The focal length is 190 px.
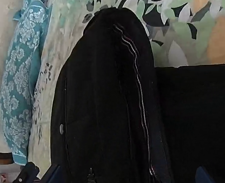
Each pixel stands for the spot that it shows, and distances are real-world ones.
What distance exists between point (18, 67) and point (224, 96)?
0.827 meters

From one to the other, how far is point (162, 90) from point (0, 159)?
1080mm

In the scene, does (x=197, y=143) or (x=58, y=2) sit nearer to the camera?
(x=197, y=143)

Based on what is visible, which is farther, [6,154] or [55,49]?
[6,154]

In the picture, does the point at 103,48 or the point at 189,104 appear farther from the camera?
the point at 103,48

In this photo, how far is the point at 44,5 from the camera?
0.830 m

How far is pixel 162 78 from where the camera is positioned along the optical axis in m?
0.150

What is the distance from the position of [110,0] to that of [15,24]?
0.940 m

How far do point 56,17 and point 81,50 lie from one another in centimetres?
49.5

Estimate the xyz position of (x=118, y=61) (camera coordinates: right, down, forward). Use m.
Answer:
(0.005, -0.026, 0.162)

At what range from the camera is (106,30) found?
0.169m

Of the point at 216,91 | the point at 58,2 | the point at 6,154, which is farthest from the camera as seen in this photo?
the point at 6,154

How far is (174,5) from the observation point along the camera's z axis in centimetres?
17.0

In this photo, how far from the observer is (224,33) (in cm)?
11.7

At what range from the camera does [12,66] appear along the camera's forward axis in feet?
2.588

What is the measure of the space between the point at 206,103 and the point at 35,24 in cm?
80.2

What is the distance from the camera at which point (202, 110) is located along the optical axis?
0.117m

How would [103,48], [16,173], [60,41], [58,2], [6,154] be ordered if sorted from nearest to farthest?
[103,48]
[60,41]
[58,2]
[6,154]
[16,173]

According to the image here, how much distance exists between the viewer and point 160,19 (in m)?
0.187

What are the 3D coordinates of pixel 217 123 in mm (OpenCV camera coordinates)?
(67, 19, 106)

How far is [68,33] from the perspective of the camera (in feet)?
1.559

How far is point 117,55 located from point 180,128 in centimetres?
8.1

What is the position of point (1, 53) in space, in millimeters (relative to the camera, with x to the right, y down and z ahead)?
(-630, -231, 924)
